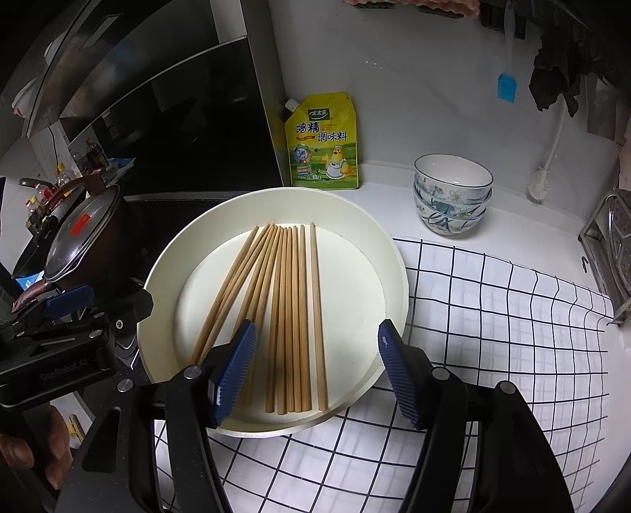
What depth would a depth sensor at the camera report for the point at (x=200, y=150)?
I'd estimate 15.0 inches.
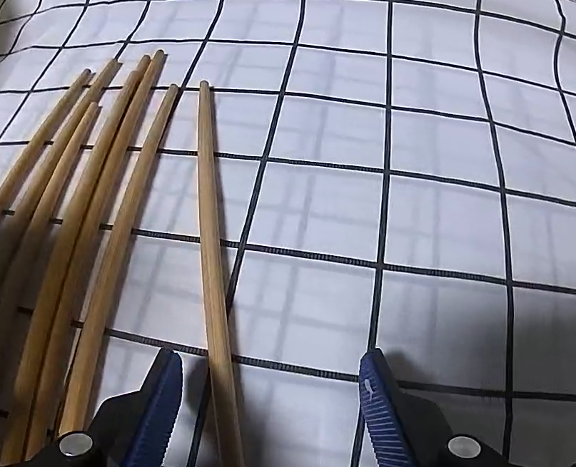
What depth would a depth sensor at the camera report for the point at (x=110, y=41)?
I'd estimate 8.6 inches.
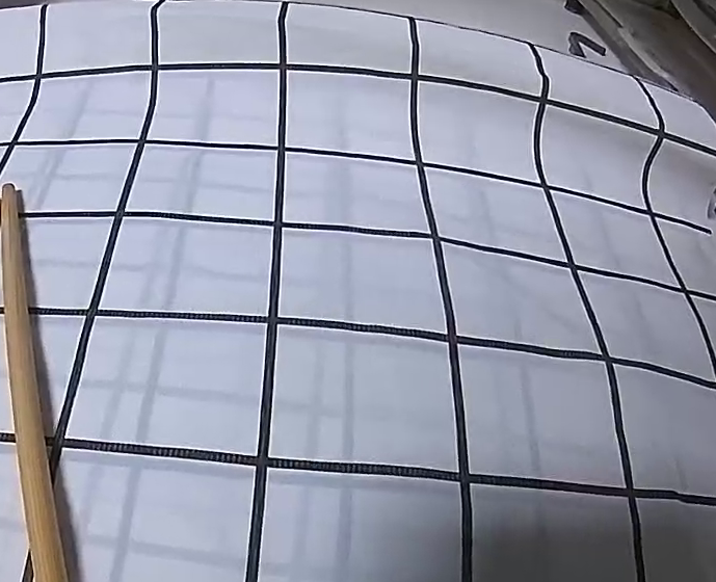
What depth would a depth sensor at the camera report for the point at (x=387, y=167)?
I'd estimate 8.5 inches.
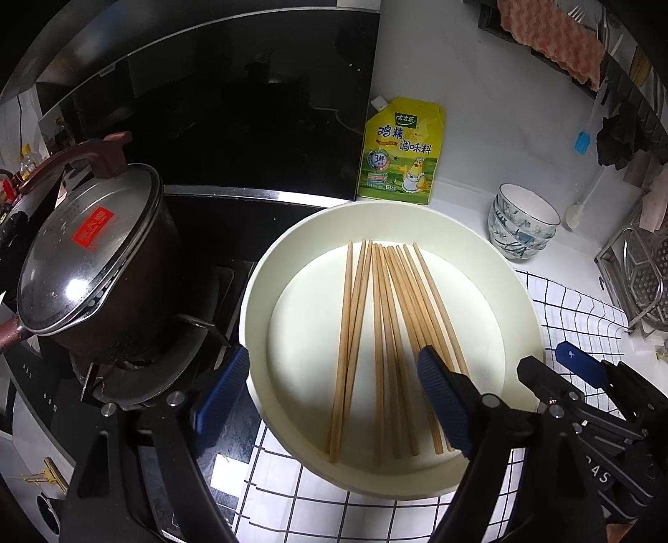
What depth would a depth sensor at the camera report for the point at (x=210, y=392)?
I'd estimate 2.9 inches.
